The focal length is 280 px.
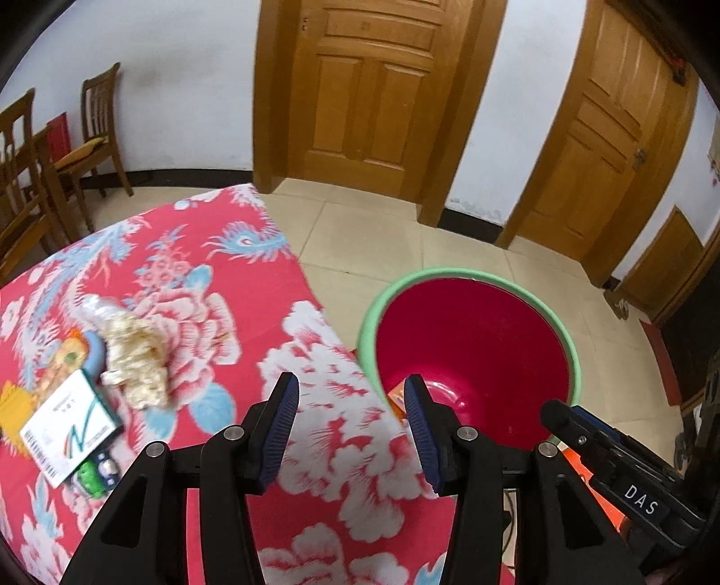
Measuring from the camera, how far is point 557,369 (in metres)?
0.26

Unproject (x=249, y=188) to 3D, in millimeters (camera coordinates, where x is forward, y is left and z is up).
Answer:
(345, 147, 167)

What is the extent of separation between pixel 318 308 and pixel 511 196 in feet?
4.35

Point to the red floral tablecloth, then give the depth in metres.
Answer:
(234, 279), 0.234 metres

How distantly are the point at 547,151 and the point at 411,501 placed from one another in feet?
4.66

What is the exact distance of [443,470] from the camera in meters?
0.07

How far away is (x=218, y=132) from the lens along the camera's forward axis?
1086mm

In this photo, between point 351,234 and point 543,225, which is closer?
point 351,234

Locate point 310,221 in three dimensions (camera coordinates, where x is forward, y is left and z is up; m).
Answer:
(1.226, 0.201, 0.401)

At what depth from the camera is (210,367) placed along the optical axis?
0.585 feet

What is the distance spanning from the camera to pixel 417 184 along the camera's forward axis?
1391 mm

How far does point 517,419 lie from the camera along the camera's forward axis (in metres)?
0.31

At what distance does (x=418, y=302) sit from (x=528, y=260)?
4.542 ft

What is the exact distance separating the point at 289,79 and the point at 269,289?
137.0 centimetres

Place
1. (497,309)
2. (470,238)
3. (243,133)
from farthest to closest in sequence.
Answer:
1. (470,238)
2. (243,133)
3. (497,309)

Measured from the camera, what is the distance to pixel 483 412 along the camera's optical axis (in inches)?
16.23

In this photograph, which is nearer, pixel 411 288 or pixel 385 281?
pixel 411 288

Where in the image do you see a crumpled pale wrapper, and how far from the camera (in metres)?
(134, 355), 0.128 metres

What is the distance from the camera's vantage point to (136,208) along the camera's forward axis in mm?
1173
